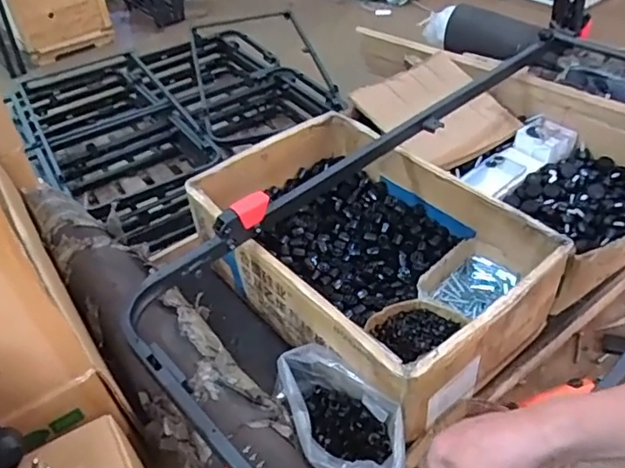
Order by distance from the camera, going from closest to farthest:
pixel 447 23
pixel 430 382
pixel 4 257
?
1. pixel 4 257
2. pixel 430 382
3. pixel 447 23

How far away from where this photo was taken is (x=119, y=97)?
248.1 centimetres

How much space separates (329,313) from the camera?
0.730 meters

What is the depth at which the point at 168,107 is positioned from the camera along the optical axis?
7.039 feet

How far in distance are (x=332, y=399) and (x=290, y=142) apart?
0.485 meters

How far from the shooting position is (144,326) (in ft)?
2.315

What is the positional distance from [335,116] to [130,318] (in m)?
0.574

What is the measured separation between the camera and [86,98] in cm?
251.3

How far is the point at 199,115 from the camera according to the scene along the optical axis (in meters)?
2.088

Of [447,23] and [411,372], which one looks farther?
[447,23]

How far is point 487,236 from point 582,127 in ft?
1.130

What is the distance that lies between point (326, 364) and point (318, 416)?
0.077 meters

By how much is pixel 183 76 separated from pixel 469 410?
86.16 inches

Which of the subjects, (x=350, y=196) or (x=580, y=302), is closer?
(x=580, y=302)

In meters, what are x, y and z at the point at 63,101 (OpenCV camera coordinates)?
(-1.101, -0.585, 2.507)

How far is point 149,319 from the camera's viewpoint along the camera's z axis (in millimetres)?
718

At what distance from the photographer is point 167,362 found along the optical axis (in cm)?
64.1

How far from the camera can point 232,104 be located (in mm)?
2451

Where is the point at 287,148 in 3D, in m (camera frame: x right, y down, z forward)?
(-0.047, -0.158, 1.060)

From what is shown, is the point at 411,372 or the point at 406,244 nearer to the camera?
the point at 411,372

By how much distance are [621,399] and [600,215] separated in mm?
632

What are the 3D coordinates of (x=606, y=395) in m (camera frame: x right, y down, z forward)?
(0.217, 0.119, 0.427)

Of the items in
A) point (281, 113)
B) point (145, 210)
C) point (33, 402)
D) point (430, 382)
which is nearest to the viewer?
point (33, 402)
